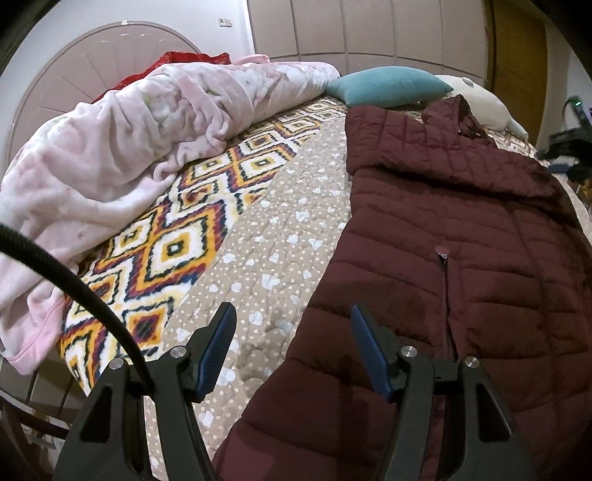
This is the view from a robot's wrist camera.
Which sits in front relative to the camera, the crumpled pink fleece blanket seen at (111, 147) or the maroon quilted puffer jacket seen at (463, 236)? Answer: maroon quilted puffer jacket
Which sits in front relative to the camera, the point at (438, 211) or the point at (250, 57)? Answer: point at (438, 211)
Which sits in front relative to the camera, the point at (373, 368) or the dotted beige quilted bedspread seen at (281, 236)? Answer: point at (373, 368)
Which sits in front relative to the camera, the point at (282, 434) or the point at (397, 200)? Answer: point at (282, 434)
